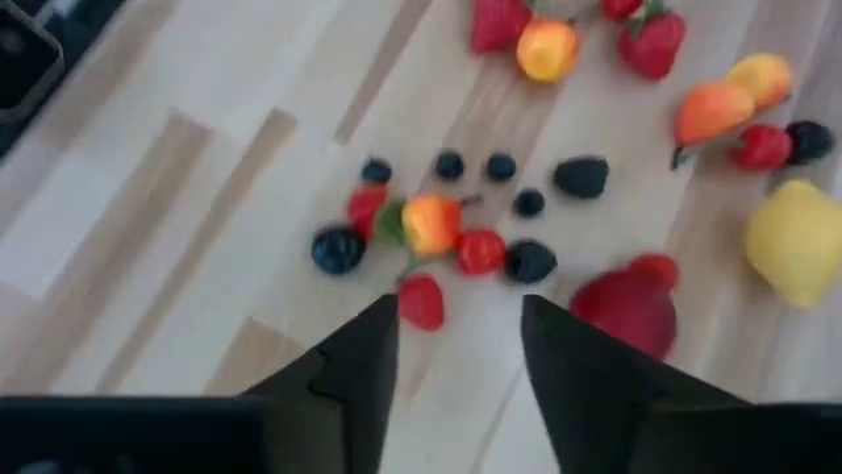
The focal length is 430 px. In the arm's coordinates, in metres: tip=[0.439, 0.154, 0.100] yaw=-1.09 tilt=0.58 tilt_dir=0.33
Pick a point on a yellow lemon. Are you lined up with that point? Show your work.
Yellow lemon: pixel (799, 240)
Where the gripper would land: (425, 322)
Error right in the picture ≈ 0.180 m
Error up in the picture ≈ 0.039 m
Picture right, in the arm's axes = (cos(yaw), sin(yaw)) = (cos(-1.09), sin(-1.09)) = (0.462, -0.887)
Picture up, in the arm's axes = (-sin(yaw), cos(yaw)) = (0.887, 0.462)
Move = error right * picture right + error up * picture up = 0.180 * (0.462, -0.887) + 0.039 * (0.887, 0.462) = (0.118, -0.142) m
Target = tip + move = (0.439, 0.154) + (0.118, -0.142) = (0.557, 0.012) m
Length of the move = sqrt(0.118^2 + (-0.142)^2) = 0.185 m
Lined up (within 0.02 m)? 0.185 >= 0.02, so no
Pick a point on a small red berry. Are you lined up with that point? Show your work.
Small red berry: pixel (421, 302)
Where the gripper would land: (425, 322)
Error right in the picture ≈ -0.002 m
Error up in the picture ≈ 0.009 m
Picture right, in the arm's axes = (cos(yaw), sin(yaw)) = (cos(-1.09), sin(-1.09)) = (0.462, -0.887)
Picture up, in the arm's axes = (-sin(yaw), cos(yaw)) = (0.887, 0.462)
Move = error right * picture right + error up * picture up = -0.002 * (0.462, -0.887) + 0.009 * (0.887, 0.462) = (0.007, 0.006) m
Target = tip + move = (0.439, 0.154) + (0.007, 0.006) = (0.446, 0.160) m
Length of the move = sqrt(0.007^2 + 0.006^2) = 0.009 m
Lined up (within 0.02 m)? 0.009 < 0.02, so yes
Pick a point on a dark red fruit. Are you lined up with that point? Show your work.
Dark red fruit: pixel (630, 306)
Where the gripper would land: (425, 322)
Error right in the picture ≈ 0.087 m
Error up in the picture ≈ 0.007 m
Picture right, in the arm's axes = (cos(yaw), sin(yaw)) = (cos(-1.09), sin(-1.09)) = (0.462, -0.887)
Picture up, in the arm's axes = (-sin(yaw), cos(yaw)) = (0.887, 0.462)
Move = error right * picture right + error up * picture up = 0.087 * (0.462, -0.887) + 0.007 * (0.887, 0.462) = (0.046, -0.074) m
Target = tip + move = (0.439, 0.154) + (0.046, -0.074) = (0.485, 0.080) m
Length of the move = sqrt(0.046^2 + (-0.074)^2) = 0.087 m
Lined up (within 0.02 m)? 0.087 >= 0.02, so no
